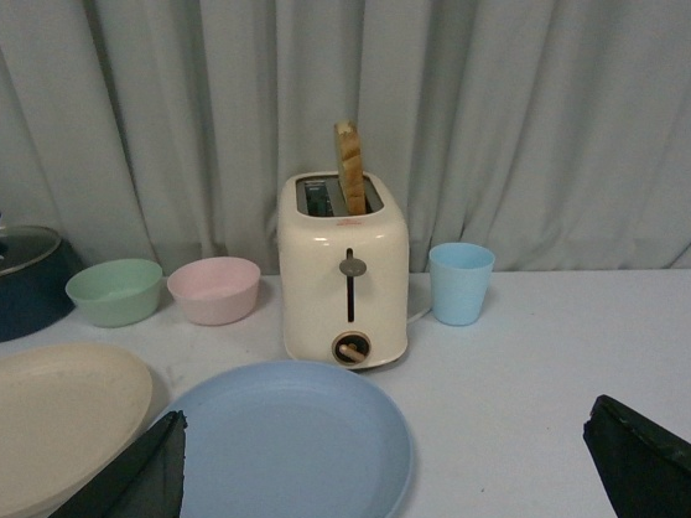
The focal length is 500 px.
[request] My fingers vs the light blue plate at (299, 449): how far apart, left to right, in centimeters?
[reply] The left/right gap between the gripper fingers and the light blue plate at (299, 449) measures 3.3 cm left.
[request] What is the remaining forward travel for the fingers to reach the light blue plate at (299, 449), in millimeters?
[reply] The forward offset of the light blue plate at (299, 449) from the gripper's fingertips along the gripper's pointing direction is 234 mm.
